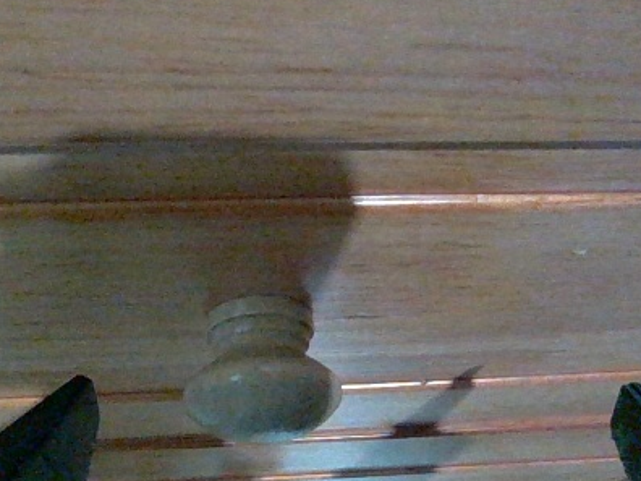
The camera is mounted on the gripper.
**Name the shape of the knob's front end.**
Rounded

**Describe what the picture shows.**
A close-up of a light wooden surface, like a drawer front, with a round wooden knob, horizontal grooves and shadows, and dark gripper fingertips at the lower left and right edges.

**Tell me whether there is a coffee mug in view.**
No, there isn't.

**I want to know how far the round knob near x=261, y=387 is from the camera.**
Somewhere near 8.8cm.

**What is the depth value of the point at x=245, y=196?**
That's 7.6cm.

